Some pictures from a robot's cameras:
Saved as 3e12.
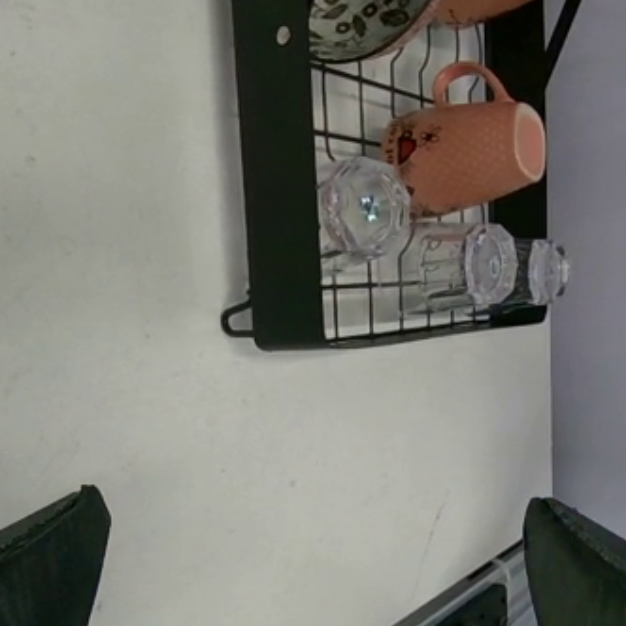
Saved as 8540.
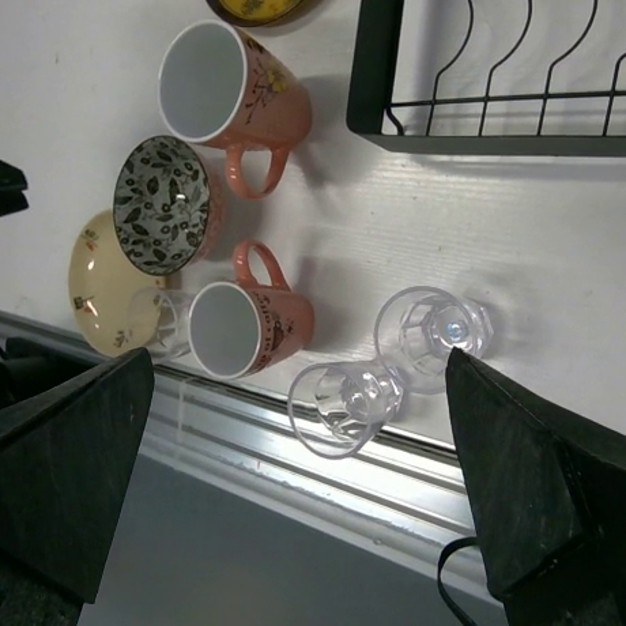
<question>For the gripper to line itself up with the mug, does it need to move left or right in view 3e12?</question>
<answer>Right.</answer>
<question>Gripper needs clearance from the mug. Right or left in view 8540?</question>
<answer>Right.</answer>
